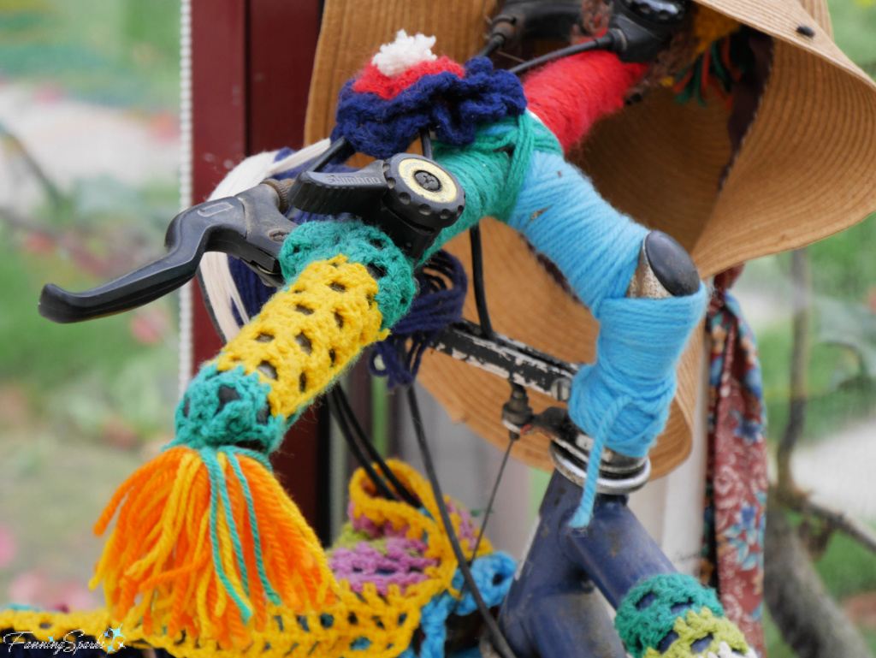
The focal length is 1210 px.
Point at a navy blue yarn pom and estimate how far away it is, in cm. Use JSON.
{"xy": [429, 109], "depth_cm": 46.8}
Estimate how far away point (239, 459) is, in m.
0.37
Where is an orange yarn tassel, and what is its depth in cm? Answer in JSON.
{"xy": [209, 548], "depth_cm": 38.0}
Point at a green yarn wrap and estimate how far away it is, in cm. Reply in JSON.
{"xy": [494, 170], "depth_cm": 47.3}
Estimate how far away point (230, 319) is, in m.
0.52
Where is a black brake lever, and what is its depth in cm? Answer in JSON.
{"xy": [263, 228], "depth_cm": 44.6}
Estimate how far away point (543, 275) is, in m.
0.65
